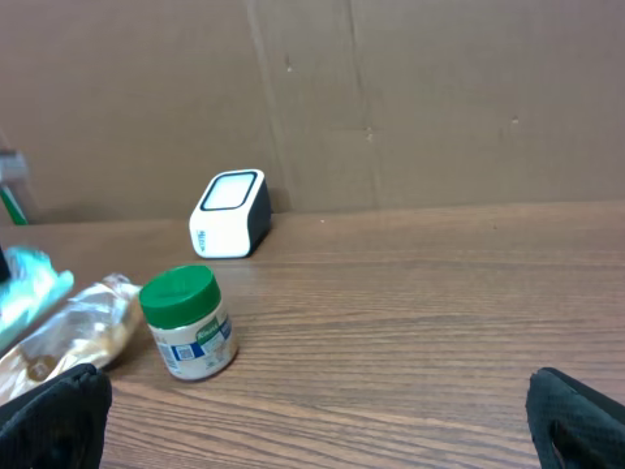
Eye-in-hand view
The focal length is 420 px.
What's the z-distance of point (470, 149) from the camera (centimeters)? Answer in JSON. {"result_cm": 56.0}
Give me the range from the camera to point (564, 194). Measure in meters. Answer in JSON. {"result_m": 0.545}
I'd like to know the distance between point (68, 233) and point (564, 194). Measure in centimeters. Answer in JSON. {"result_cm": 86.2}
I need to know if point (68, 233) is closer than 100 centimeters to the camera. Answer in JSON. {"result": true}
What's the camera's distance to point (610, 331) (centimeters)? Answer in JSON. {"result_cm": 33.1}
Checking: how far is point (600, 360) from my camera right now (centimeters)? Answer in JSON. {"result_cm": 30.7}
